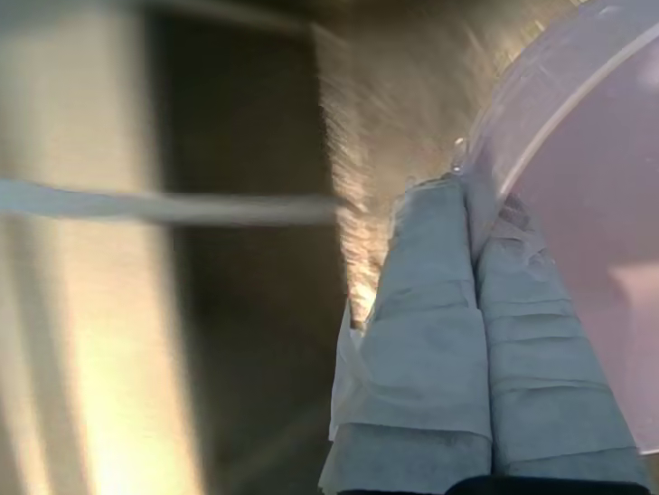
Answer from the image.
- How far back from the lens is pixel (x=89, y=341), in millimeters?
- 554 millimeters
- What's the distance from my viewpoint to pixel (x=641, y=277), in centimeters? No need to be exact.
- 19 centimeters
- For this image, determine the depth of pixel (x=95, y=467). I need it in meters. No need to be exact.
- 0.58 meters
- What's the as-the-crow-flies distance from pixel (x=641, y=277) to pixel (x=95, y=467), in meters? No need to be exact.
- 0.55 meters
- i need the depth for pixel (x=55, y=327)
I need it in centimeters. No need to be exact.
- 56 centimeters
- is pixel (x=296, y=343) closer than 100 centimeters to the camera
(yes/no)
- yes
